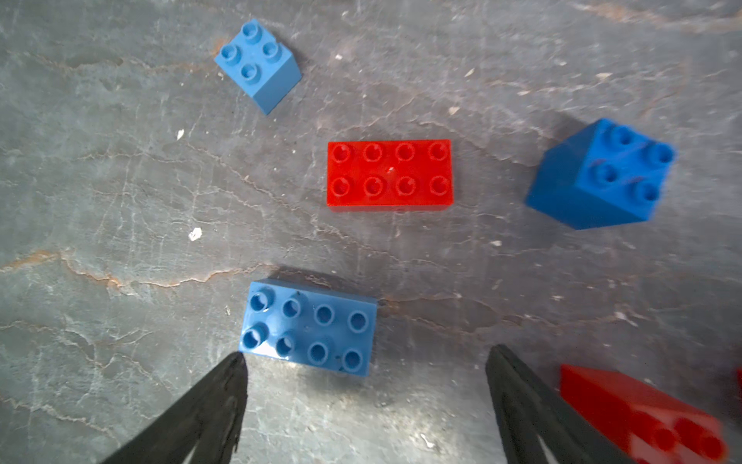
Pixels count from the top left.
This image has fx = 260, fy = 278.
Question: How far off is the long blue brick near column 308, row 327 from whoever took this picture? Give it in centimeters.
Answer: Its depth is about 12.8 cm.

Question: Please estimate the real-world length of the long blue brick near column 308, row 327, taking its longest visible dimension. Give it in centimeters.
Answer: It's about 6.5 cm long.

